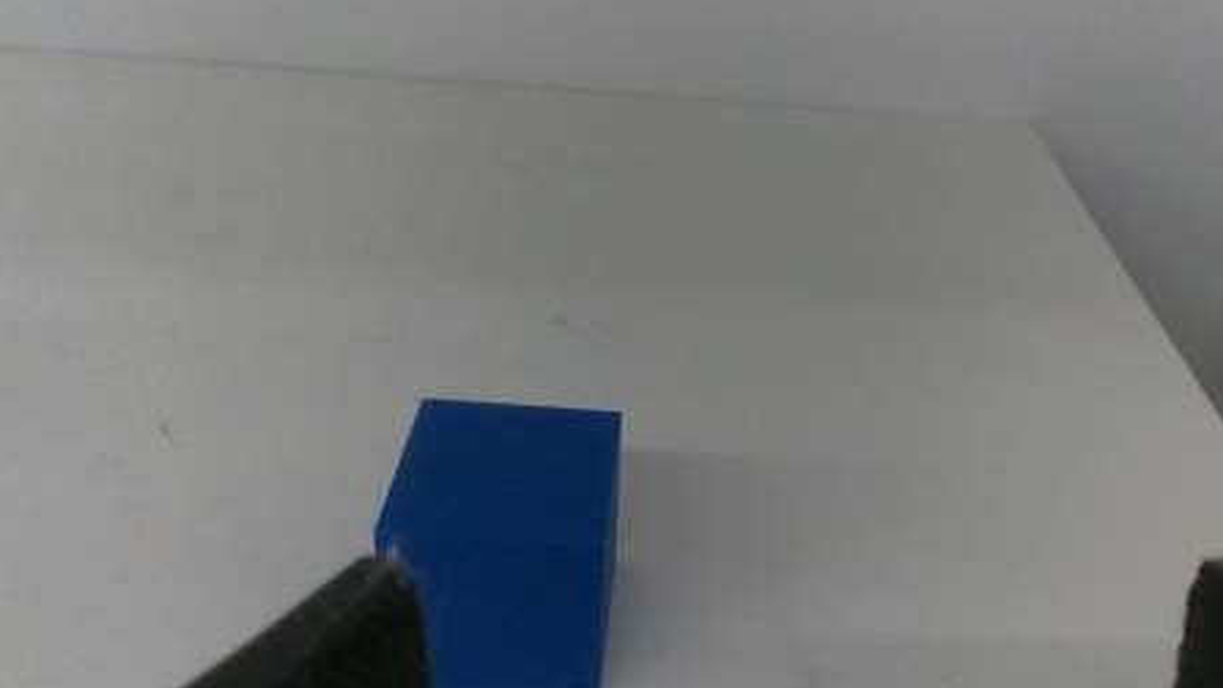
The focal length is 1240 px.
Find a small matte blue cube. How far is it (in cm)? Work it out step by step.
Position in the image: (497, 524)
Opposite edges: (375, 541), (613, 558)
Apparent size = sqrt((613 - 375)^2 + (558 - 541)^2) = 239 px
Real size ≈ 5.2 cm
Depth = focal length * real size / apparent size = 1240 * 5.2 / 239 = 27.0 cm
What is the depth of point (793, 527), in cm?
36.0
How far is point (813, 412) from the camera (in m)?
0.412
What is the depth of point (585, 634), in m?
0.282
